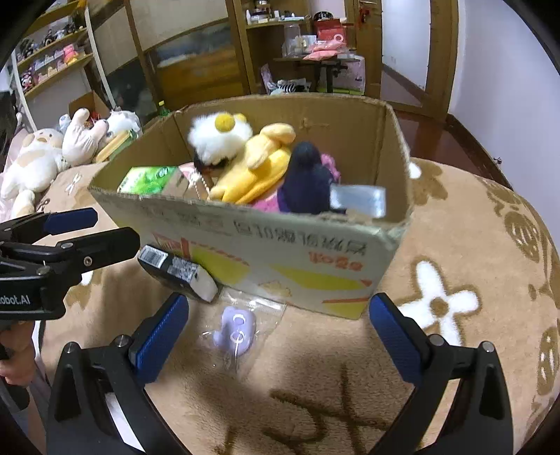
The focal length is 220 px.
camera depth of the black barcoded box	148 millimeters
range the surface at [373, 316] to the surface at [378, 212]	60 millimeters
